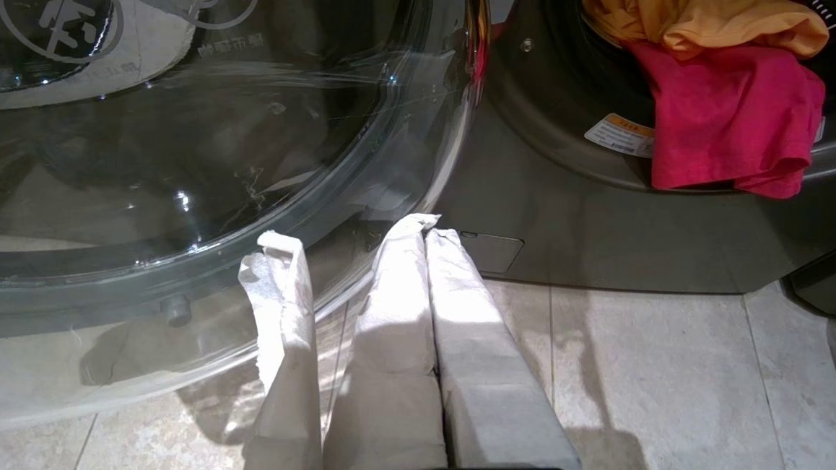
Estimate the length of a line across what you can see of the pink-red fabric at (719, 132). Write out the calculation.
True span ≈ 13.9 cm
Edge pixels: (715, 181), (726, 48)
Span in pixels = sqrt((726 - 715)^2 + (181 - 48)^2) = 133 px
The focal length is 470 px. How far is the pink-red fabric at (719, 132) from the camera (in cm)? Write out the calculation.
Depth = focal length * true span / span in pixels = 470 * 13.9 / 133 = 49.1 cm
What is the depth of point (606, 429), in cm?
70.1
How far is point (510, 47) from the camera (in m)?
0.436
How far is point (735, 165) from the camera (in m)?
0.472
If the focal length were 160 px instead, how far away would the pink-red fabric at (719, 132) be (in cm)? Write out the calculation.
Depth = focal length * true span / span in pixels = 160 * 13.9 / 133 = 16.7 cm
